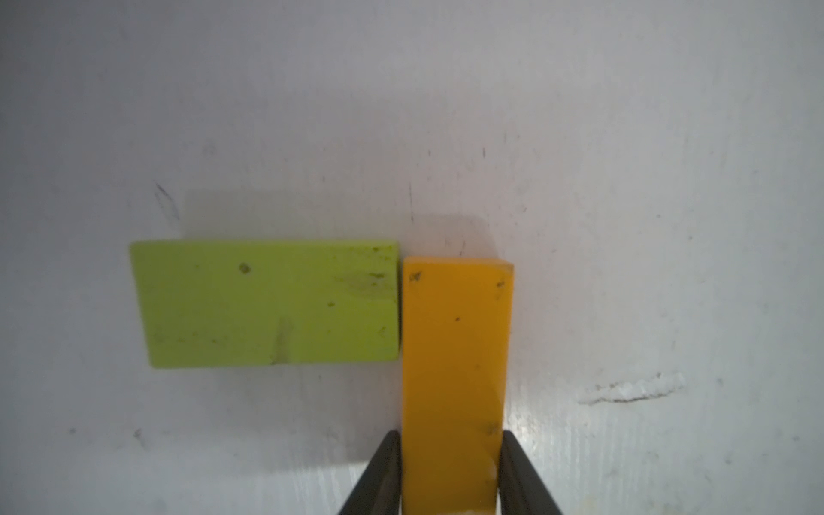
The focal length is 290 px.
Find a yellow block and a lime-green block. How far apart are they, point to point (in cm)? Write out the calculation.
Yellow block: pixel (456, 342), depth ≈ 7.5 cm
Lime-green block: pixel (238, 303), depth ≈ 6.9 cm
Offset across the image ≈ 5.4 cm
Depth offset = 7.5 - 6.9 = 0.6 cm
Distance = sqrt(offset across the image^2 + depth offset^2) = sqrt(5.4^2 + 0.6^2) = 5.4 cm
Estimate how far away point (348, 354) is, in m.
0.073
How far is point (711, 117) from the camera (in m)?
0.085
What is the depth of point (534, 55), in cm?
7.8
